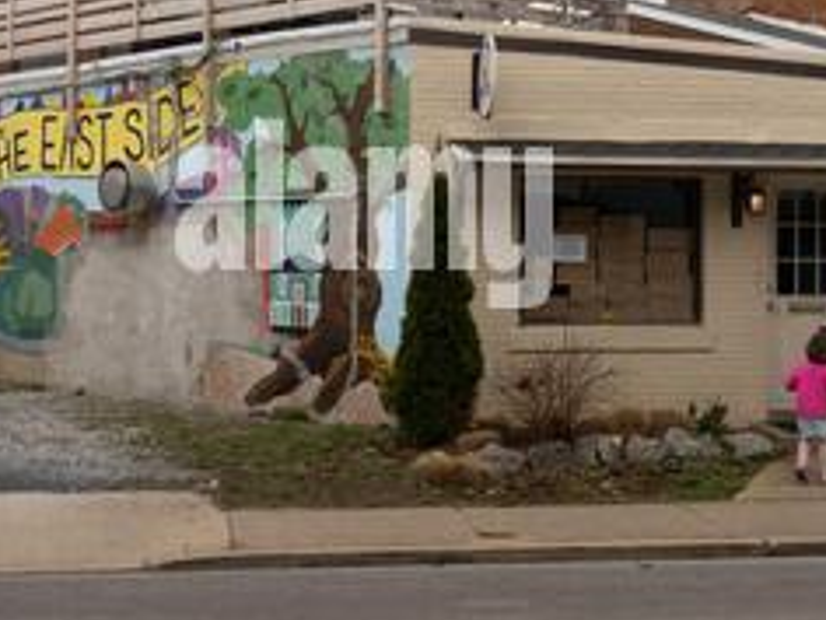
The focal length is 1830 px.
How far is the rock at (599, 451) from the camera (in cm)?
1354.7
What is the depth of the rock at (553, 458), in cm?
1350.0
